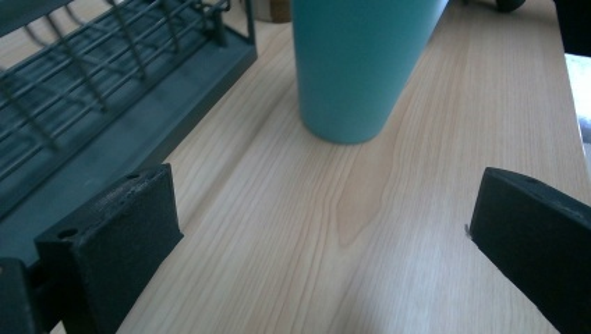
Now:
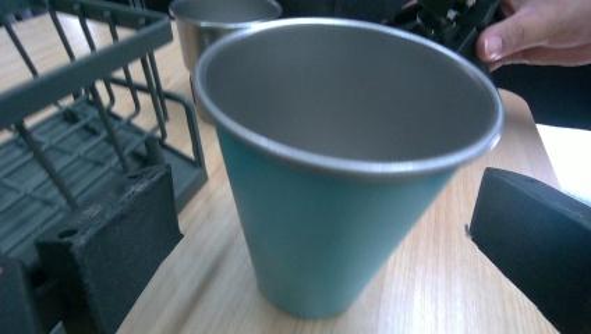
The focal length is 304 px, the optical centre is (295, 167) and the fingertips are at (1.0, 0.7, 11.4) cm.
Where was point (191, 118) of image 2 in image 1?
[249, 1]
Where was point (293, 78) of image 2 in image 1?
out of view
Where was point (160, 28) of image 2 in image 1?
out of view
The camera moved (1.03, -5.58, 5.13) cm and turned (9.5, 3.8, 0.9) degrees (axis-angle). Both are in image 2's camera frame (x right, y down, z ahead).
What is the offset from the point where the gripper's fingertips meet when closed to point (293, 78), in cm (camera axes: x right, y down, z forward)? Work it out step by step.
Same point in image 1: out of view, so can't triangulate
Estimated depth ≈ 13.3 cm
Right of the camera = (x − centre x) × depth / focal length = (293 − 295) × 13.3 / 304 = -0.1 cm
Down from the camera = (y − centre y) × depth / focal length = (78 − 167) × 13.3 / 304 = -3.9 cm
From the fingertips = (right, down, depth) − fingertips = (-0.1, -3.9, 13.3) − (1.0, 0.7, 11.4) = (-1.1, -4.6, 1.9) cm
Between the fingers? no
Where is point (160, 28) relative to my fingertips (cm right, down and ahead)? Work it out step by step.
Same point in image 1: out of view, so can't triangulate
Estimated depth ≈ 13.0 cm
Right of the camera = (x − centre x) × depth / focal length = (160 − 295) × 13.0 / 304 = -5.8 cm
Down from the camera = (y − centre y) × depth / focal length = (28 − 167) × 13.0 / 304 = -5.9 cm
From the fingertips = (right, down, depth) − fingertips = (-5.8, -5.9, 13.0) − (1.0, 0.7, 11.4) = (-6.8, -6.6, 1.6) cm
Between the fingers? no
